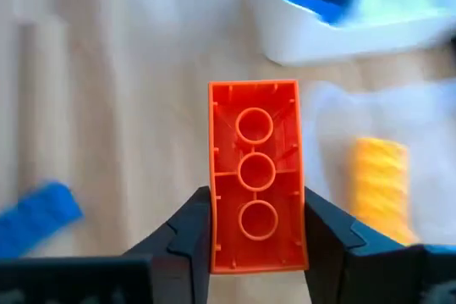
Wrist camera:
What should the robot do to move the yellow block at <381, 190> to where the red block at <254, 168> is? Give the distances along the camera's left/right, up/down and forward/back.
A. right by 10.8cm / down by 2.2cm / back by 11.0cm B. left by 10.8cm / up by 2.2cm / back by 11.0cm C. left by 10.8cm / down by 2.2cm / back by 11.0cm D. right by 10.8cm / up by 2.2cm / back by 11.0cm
B
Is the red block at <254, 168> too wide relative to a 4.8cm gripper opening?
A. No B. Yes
A
